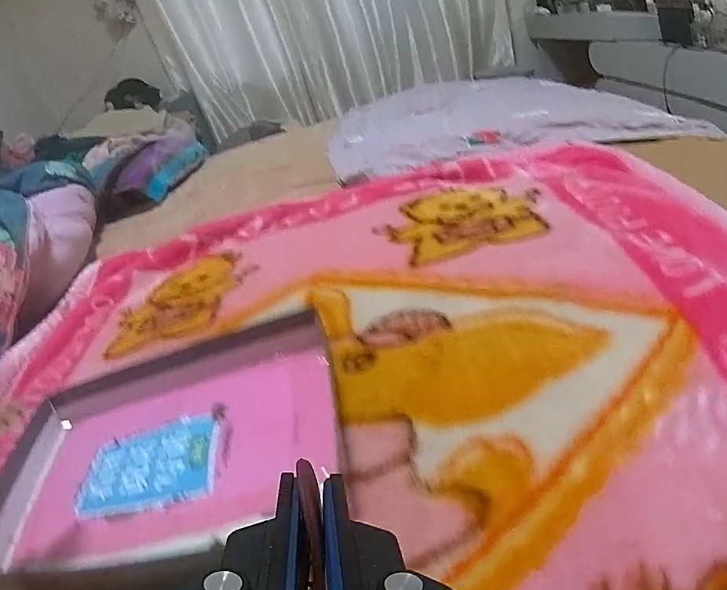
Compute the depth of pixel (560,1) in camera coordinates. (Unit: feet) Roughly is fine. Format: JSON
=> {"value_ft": 8}
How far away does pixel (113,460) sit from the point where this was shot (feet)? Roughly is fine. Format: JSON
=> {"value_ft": 1}
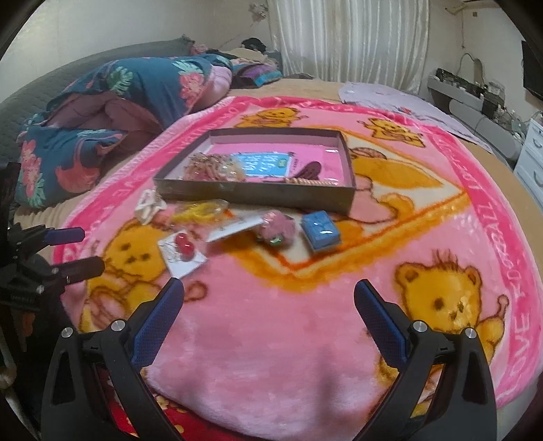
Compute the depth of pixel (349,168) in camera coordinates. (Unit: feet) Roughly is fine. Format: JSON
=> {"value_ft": 1}
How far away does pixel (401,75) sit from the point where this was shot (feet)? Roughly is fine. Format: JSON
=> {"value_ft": 6}
